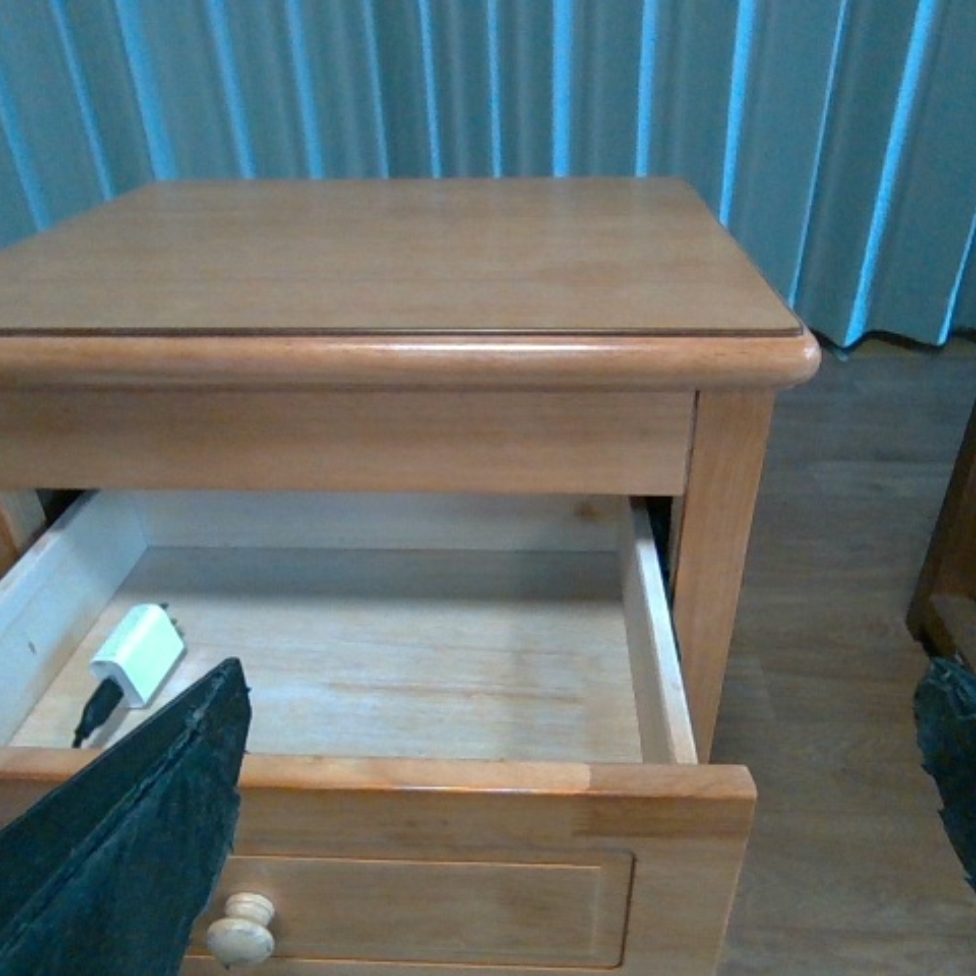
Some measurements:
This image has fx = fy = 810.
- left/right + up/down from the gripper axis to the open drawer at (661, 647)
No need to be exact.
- It's 7 cm right and 18 cm down in the gripper's frame.
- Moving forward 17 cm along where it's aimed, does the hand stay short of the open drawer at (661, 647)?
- Yes
